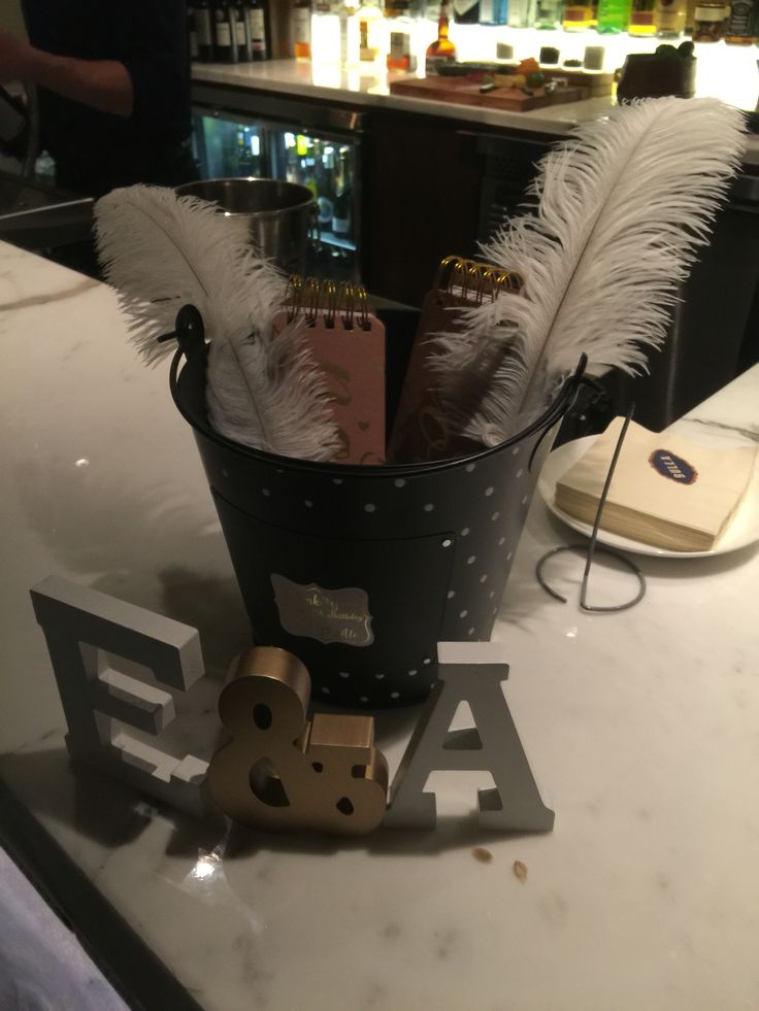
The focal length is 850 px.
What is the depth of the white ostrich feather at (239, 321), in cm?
52.8
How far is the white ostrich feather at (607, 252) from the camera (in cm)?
48.7
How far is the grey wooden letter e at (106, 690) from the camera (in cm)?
46.3
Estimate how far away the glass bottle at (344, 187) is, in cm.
305.5
